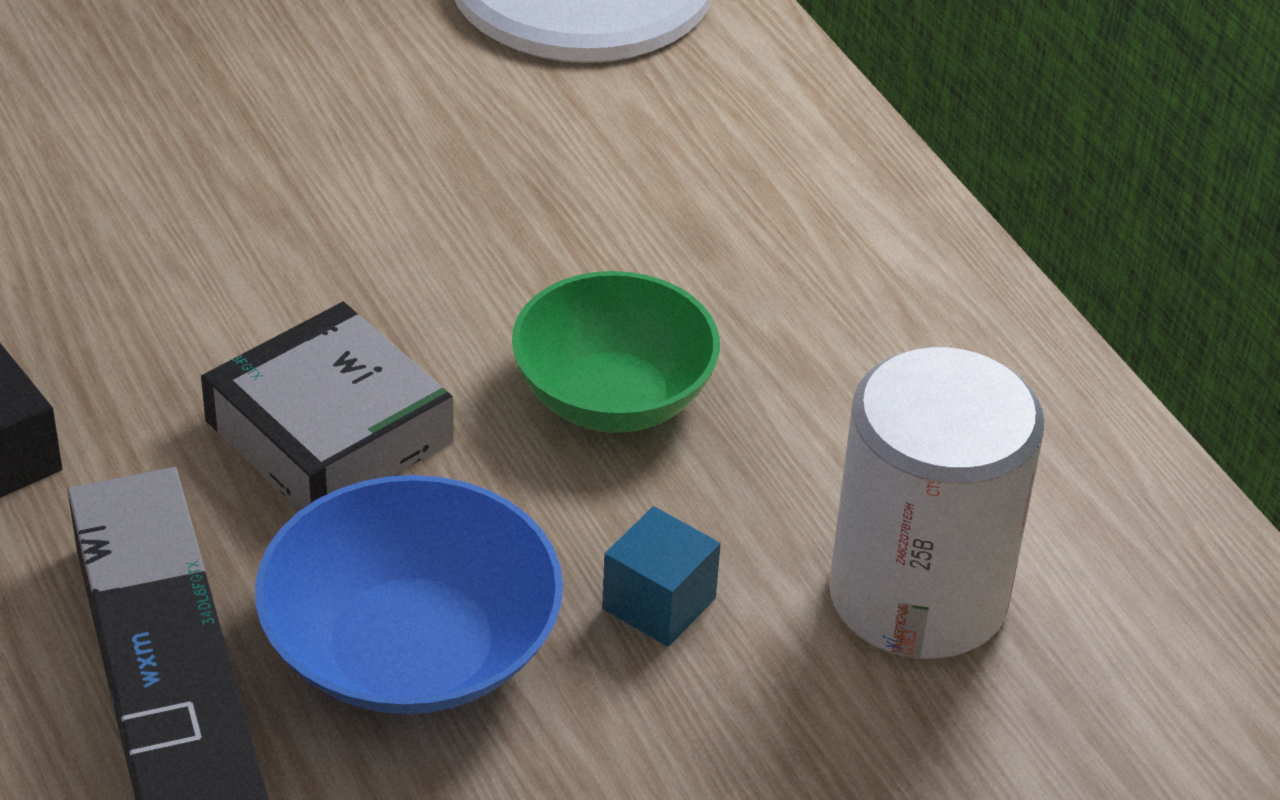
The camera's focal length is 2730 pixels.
How far is the bowl located at (615, 349) away from the can located at (934, 501)?
1. 39.4 centimetres 2. 7.9 centimetres 3. 13.5 centimetres 4. 23.0 centimetres
4.
How far is the block located at (660, 575) away from the box located at (327, 406)?
1. 16.9 centimetres 2. 9.6 centimetres
1.
How far is the spot at (702, 783) away from the spot at (1007, 554)?
1. 7.6 centimetres 2. 14.9 centimetres
2.
How far is the spot at (5, 407) away from the spot at (888, 645)?
1. 7.9 centimetres 2. 82.0 centimetres 3. 37.6 centimetres 4. 17.2 centimetres
3.
How far is the spot at (54, 398) away from the spot at (436, 662)?
1. 22.8 centimetres 2. 40.2 centimetres 3. 124.7 centimetres 4. 70.8 centimetres
1.
What's the depth of the block located at (660, 575) in this frame?
1. 49.2 centimetres 2. 108.3 centimetres 3. 73.0 centimetres 4. 33.1 centimetres
2.
How far does the can located at (934, 501) lie from the point of view of this shot?
1. 103.3 centimetres 2. 63.2 centimetres
1.
